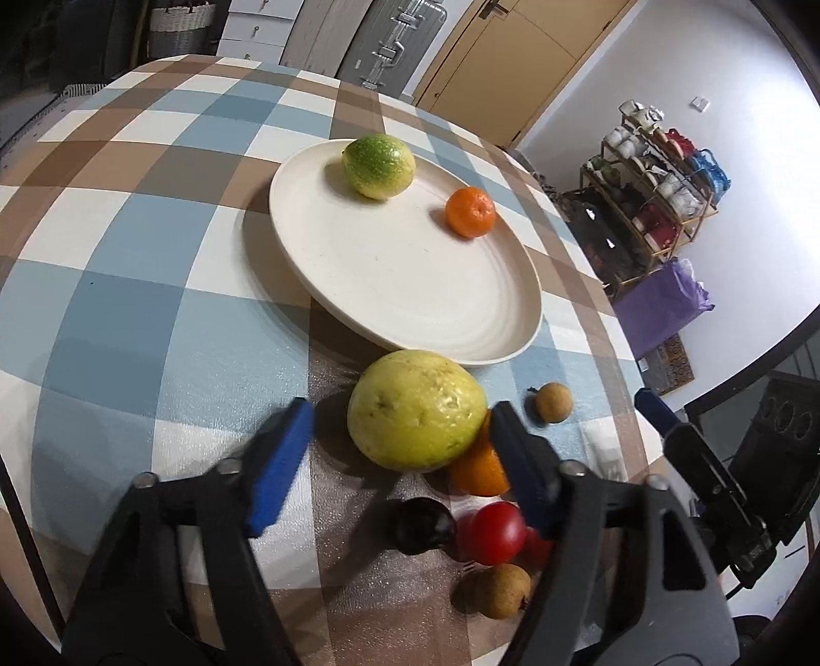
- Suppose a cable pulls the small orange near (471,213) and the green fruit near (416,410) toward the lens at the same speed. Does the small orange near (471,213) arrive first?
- no
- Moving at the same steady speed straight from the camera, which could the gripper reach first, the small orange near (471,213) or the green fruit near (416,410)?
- the green fruit
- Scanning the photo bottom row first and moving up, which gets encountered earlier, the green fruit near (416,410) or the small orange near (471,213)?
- the green fruit
